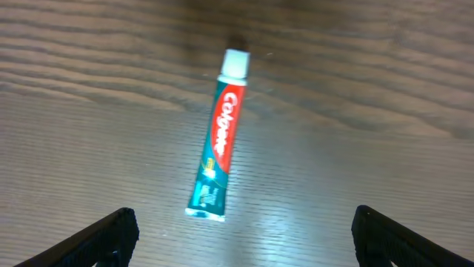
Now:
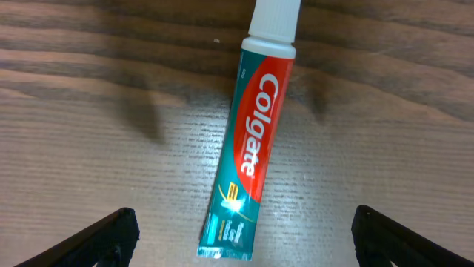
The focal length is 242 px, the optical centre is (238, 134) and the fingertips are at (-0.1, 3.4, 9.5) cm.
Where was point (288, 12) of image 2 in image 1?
[240, 62]
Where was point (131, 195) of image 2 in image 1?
[146, 169]
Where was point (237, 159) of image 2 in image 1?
[213, 142]
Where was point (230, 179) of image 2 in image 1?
[208, 155]
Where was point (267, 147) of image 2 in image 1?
[230, 135]
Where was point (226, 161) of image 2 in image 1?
[207, 144]
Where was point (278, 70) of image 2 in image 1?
[235, 91]
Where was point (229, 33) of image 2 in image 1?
[213, 71]
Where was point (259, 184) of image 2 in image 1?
[227, 160]
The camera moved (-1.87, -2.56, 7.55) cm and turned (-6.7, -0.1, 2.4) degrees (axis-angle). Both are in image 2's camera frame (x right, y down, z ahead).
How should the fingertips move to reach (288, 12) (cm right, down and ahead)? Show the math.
Match in image 1: (240, 62)
Lens distortion: small
Without the rotation = (240, 62) rotated by (6.7, 0.1, -2.4) degrees = (237, 30)
Disparity in x = 237 - 288 = -51 px
Pixels from centre = 237 - 238 = -1 px
Depth = (focal length · move right - pixels from centre · move ahead) / disparity = (242 · (-1.87) - (-1) · 7.55) / (-51) = (-452.54 - (-7.55)) / (-51) = -444.99 / (-51) = 8.7 cm
Right of the camera = (x - centre x) · depth / focal length = (288 - 238) · 8.7 / 242 = 1.8 cm
Down from the camera = (y - centre y) · depth / focal length = (12 - 134) · 8.7 / 242 = -4.4 cm
Offset = (right, down, depth) - fingertips = (1.8, -4.4, 8.7) - (-0.1, 3.4, 9.5) = (1.9, -7.8, -0.8) cm
If I closed now, would that point be between the fingertips? no
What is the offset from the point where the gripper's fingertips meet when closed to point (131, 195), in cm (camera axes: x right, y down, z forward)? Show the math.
Match in image 1: (146, 169)
Lens distortion: small
Without the rotation = (146, 169) rotated by (6.7, 0.1, -2.4) degrees = (148, 144)
Disparity in y = 144 - 195 = -51 px
Pixels from centre = 144 - 134 = 10 px
Depth = (focal length · move down - pixels from centre · move ahead) / disparity = (242 · (-2.56) - 10 · 7.55) / (-51) = (-619.52 - 75.5) / (-51) = -695.02 / (-51) = 13.6 cm
Right of the camera = (x - centre x) · depth / focal length = (131 - 238) · 13.6 / 242 = -6.0 cm
Down from the camera = (y - centre y) · depth / focal length = (195 - 134) · 13.6 / 242 = 3.4 cm
Offset = (right, down, depth) - fingertips = (-6.0, 3.4, 13.6) - (-0.1, 3.4, 9.5) = (-5.9, 0.0, 4.1) cm
If I closed now, would that point be between the fingertips? no
